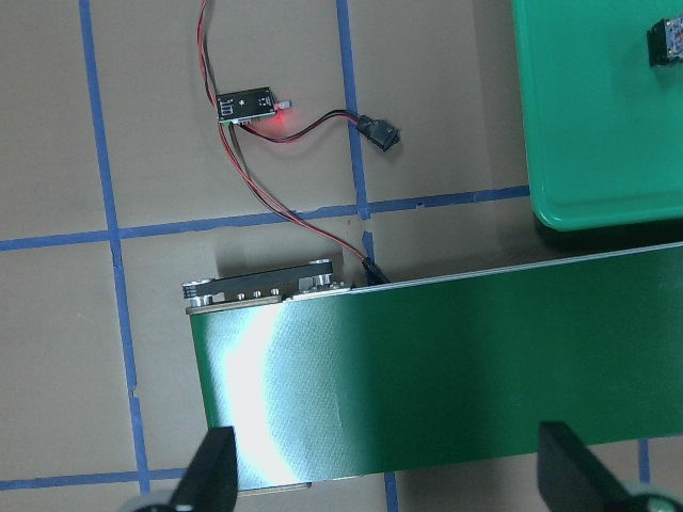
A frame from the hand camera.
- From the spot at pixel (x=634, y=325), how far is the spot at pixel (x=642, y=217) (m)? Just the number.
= 0.10
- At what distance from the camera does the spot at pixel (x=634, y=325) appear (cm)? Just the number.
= 39
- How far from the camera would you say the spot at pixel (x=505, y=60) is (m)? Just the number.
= 0.45
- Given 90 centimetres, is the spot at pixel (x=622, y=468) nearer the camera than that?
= Yes
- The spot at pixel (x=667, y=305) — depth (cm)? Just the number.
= 39
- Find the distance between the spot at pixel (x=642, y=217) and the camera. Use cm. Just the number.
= 43
